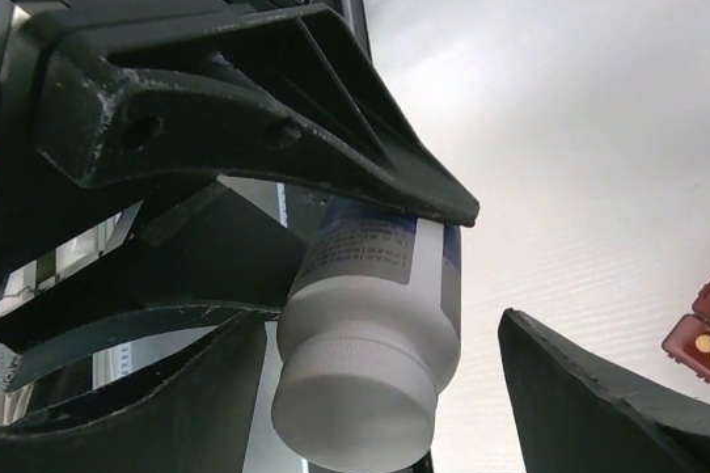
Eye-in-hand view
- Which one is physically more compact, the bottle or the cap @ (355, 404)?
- the cap
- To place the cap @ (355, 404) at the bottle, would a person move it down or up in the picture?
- up
